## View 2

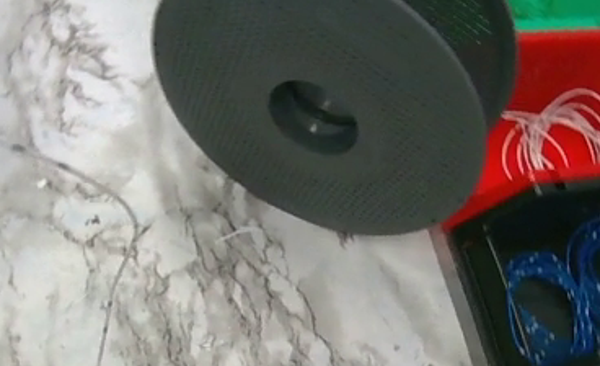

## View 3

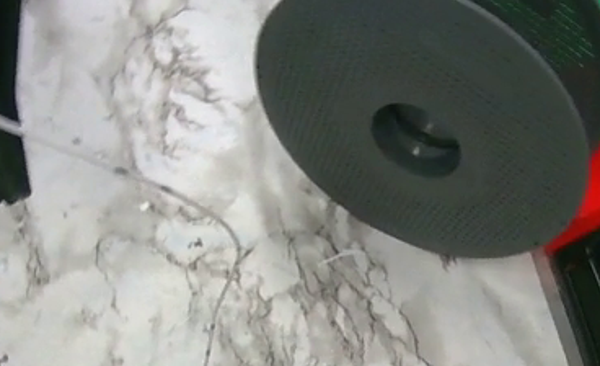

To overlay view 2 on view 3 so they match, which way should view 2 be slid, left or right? Right.
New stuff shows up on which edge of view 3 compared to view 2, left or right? Left.
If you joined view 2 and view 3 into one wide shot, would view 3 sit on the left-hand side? Yes.
